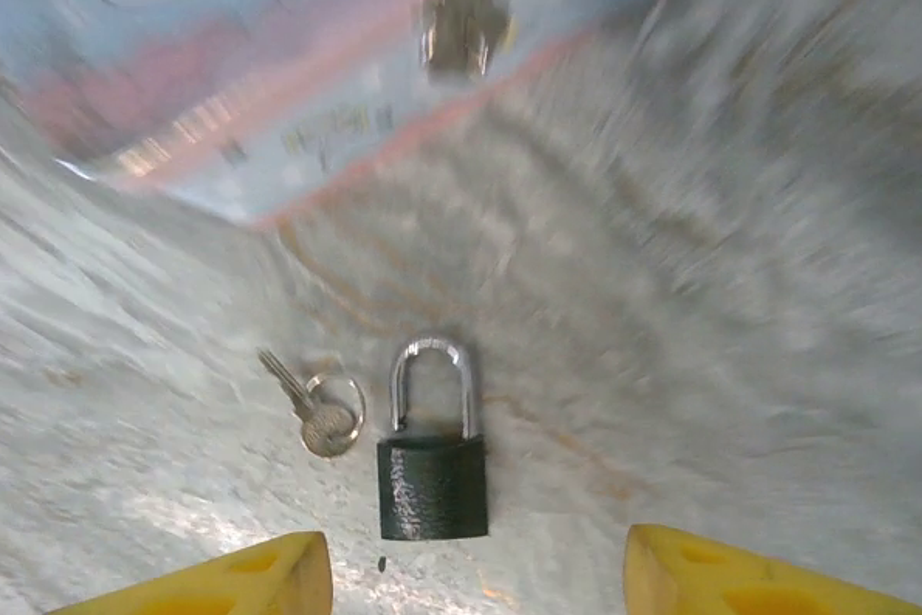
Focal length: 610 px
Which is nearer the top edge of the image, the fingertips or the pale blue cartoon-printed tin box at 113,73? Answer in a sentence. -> The pale blue cartoon-printed tin box at 113,73 is nearer the top of the image than the fingertips.
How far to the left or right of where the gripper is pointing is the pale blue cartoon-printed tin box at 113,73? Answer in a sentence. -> Taken left-right from the claw, the pale blue cartoon-printed tin box at 113,73 is located 2.9 in left.
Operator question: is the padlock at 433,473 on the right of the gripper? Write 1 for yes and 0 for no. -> 0
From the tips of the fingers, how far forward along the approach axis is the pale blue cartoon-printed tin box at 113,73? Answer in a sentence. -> The pale blue cartoon-printed tin box at 113,73 lies ahead of the gripper tips, along the gripper axis, by 2.4 in.
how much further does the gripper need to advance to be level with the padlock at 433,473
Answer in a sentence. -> Measured along the approach axis, the fingertips are short of the padlock at 433,473 by 2.8 in.
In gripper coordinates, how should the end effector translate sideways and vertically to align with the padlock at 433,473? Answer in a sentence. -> The alignment correction needed for the padlock at 433,473 in the gripper frame is 0.5 in left and 1.5 in down.
